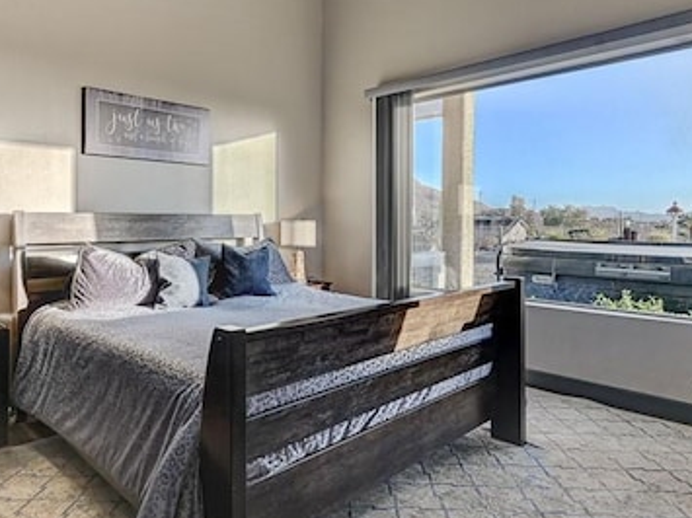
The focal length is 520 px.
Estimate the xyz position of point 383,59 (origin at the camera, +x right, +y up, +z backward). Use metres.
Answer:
(0.33, 1.90, -4.88)

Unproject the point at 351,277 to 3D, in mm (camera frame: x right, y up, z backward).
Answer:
(25, -167, -5335)

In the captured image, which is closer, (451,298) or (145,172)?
(451,298)

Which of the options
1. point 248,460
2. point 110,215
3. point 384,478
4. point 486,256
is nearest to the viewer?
point 248,460

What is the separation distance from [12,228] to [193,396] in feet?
7.28

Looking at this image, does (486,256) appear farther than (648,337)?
Yes

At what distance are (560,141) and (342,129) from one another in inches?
79.7

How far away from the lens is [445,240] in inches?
193

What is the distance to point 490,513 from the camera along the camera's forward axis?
96.4 inches

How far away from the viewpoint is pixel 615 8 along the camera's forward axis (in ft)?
12.0

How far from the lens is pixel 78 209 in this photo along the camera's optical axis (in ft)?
11.5

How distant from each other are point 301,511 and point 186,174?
2.98 metres

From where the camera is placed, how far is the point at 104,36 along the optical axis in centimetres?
354

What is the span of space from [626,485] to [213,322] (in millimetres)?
2152

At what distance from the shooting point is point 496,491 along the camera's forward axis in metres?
2.64

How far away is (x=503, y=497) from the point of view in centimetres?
259

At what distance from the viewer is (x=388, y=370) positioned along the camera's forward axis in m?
2.30

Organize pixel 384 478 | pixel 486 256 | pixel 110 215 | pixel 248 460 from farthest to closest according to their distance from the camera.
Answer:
1. pixel 486 256
2. pixel 110 215
3. pixel 384 478
4. pixel 248 460

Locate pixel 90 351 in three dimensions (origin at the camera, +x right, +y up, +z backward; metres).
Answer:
(-1.22, -0.44, -2.41)

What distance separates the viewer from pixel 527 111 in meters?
4.33

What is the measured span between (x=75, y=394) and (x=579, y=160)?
3.75 m

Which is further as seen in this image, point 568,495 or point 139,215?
point 139,215

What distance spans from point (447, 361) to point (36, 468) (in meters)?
2.14
